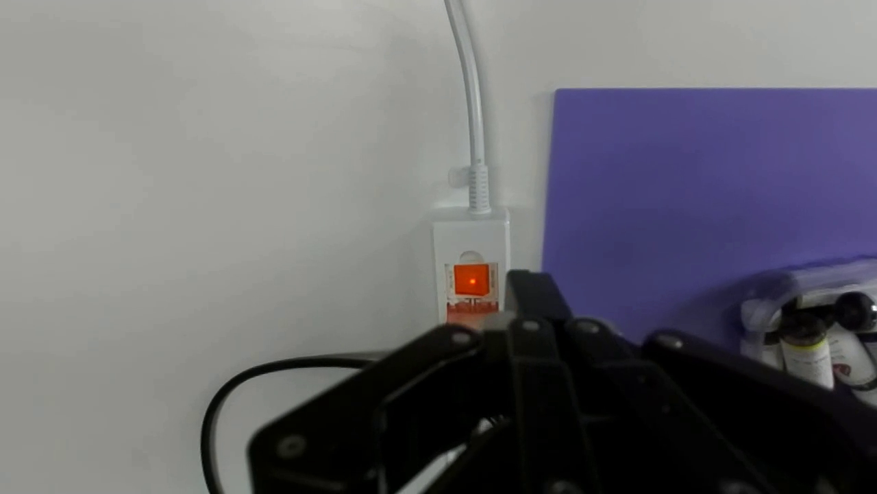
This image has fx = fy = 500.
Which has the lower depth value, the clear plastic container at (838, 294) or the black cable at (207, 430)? the clear plastic container
